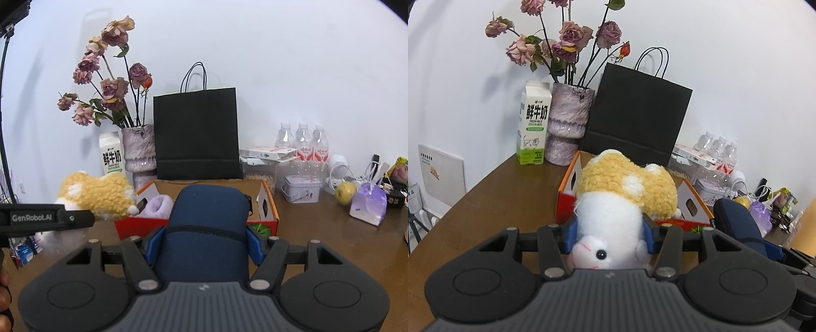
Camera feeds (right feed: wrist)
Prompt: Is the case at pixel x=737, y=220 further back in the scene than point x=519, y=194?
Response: No.

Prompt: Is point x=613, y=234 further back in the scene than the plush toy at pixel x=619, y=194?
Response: No.

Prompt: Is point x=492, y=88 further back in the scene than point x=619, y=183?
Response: Yes.

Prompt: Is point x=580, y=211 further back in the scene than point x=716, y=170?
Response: No.

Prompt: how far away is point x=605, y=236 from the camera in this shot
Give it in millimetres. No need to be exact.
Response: 111 mm.

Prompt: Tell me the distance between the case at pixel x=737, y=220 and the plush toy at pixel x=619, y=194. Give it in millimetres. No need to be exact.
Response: 143 mm.

